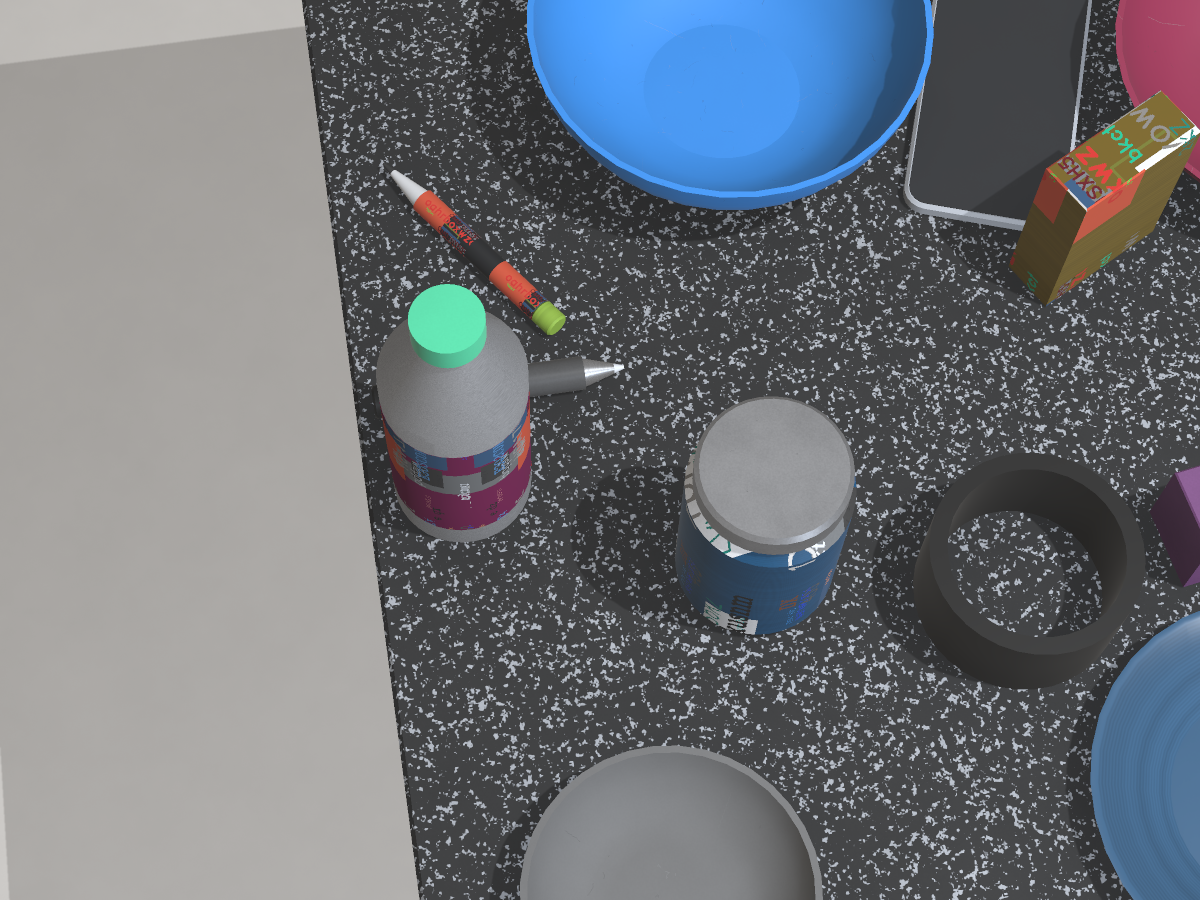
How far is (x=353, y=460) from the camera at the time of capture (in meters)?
1.70

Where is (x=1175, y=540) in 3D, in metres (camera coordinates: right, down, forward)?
(0.253, 0.040, 1.001)

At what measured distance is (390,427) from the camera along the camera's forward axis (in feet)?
3.05

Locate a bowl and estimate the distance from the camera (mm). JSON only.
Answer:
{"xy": [731, 89], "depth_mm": 1102}

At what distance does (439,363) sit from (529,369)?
5.98 inches

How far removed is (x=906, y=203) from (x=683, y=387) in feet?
0.47

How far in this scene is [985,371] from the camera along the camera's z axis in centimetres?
104.9

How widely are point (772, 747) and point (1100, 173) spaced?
0.938 ft

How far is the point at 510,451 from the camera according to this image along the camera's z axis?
3.097 ft

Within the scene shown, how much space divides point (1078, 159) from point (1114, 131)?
2.2cm

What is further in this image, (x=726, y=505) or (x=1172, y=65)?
(x=1172, y=65)

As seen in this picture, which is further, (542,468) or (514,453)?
(542,468)

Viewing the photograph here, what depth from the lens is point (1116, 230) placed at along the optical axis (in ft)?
3.40

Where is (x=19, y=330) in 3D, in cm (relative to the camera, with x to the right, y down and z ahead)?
(-44.4, -9.1, 173.9)

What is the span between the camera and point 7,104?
1.82 meters

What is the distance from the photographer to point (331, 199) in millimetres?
1079

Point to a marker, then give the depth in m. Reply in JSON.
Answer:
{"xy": [481, 255], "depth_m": 1.055}

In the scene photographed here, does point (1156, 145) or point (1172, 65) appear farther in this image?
point (1172, 65)

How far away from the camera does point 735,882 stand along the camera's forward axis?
3.111ft
